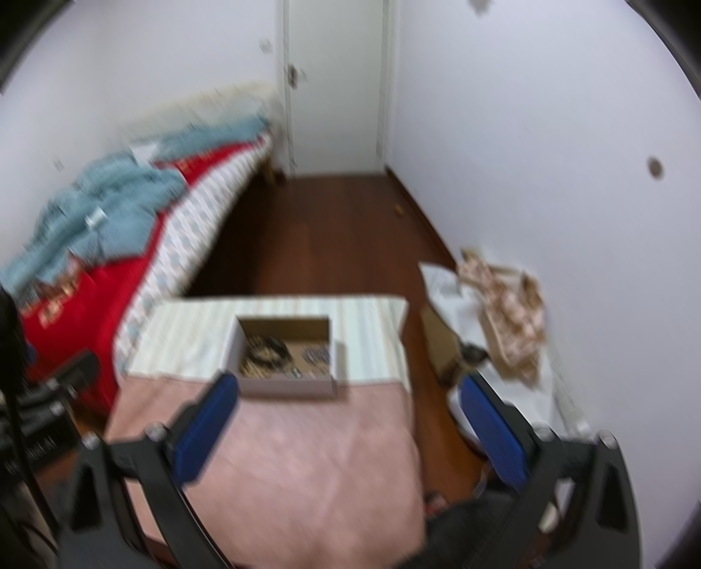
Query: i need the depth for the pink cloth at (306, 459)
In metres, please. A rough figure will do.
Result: 0.36 meters
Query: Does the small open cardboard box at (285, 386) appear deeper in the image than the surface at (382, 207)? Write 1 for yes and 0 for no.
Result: 0
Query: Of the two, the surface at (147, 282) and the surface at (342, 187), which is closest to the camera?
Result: The surface at (147, 282)
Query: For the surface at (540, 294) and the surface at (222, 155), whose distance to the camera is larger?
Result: The surface at (222, 155)
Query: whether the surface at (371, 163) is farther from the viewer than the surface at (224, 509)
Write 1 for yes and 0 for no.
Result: 1
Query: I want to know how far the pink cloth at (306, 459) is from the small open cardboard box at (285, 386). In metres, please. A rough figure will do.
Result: 0.12 meters
